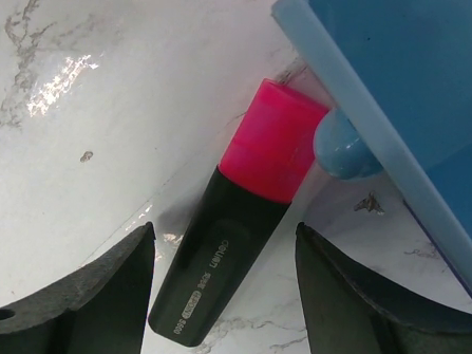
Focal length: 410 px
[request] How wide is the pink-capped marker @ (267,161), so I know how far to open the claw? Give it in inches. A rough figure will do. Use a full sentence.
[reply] The pink-capped marker @ (267,161) is approximately 1 inch in width.
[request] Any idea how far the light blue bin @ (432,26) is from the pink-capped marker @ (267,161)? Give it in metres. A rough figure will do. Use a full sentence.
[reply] The straight-line distance between the light blue bin @ (432,26) and the pink-capped marker @ (267,161) is 0.06 metres.
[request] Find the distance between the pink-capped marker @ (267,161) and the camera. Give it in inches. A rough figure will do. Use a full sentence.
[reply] From where the picture was taken, the pink-capped marker @ (267,161) is about 5 inches away.
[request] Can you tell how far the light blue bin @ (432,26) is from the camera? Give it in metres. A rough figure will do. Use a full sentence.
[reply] The distance between the lens and the light blue bin @ (432,26) is 0.12 metres.
